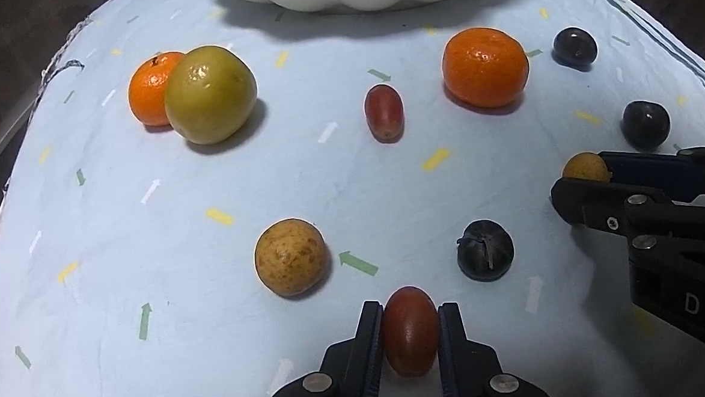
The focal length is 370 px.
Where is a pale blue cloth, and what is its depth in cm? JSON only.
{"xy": [174, 293], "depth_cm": 13.0}
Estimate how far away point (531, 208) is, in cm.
15.3
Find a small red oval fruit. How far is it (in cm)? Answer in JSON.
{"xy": [410, 330], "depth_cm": 10.8}
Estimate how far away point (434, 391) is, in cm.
11.6
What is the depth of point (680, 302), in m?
0.066
